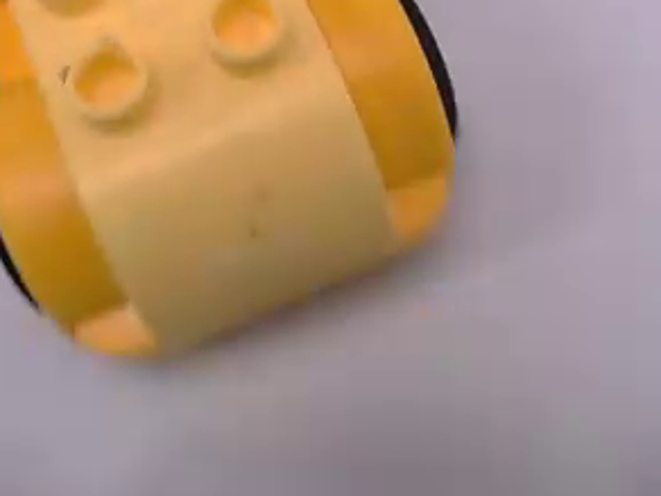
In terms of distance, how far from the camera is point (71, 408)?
129 mm

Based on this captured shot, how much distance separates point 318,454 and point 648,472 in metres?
0.044

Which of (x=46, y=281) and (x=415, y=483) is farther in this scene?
(x=415, y=483)

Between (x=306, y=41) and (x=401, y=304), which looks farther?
(x=401, y=304)

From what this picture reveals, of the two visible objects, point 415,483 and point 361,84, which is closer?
point 361,84

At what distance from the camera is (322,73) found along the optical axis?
97 millimetres

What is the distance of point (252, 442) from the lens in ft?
0.416

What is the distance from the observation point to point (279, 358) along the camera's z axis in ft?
0.424

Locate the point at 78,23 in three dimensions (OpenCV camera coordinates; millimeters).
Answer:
(-29, -26, 99)

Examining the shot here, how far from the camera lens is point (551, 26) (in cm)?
14.0

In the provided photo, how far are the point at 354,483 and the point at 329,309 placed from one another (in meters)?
0.024

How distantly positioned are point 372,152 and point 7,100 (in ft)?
0.149

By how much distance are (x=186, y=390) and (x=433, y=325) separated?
1.44 inches

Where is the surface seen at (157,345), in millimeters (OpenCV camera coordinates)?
(-22, 12, 112)

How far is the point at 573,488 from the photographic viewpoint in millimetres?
124

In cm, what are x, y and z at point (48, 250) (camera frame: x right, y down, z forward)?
(-3.3, 0.0, 10.2)

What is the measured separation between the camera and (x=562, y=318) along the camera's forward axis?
0.129 metres

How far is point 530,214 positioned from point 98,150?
2.61 inches

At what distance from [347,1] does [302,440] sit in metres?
0.061

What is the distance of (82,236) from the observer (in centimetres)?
10.1

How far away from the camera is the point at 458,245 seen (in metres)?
0.132
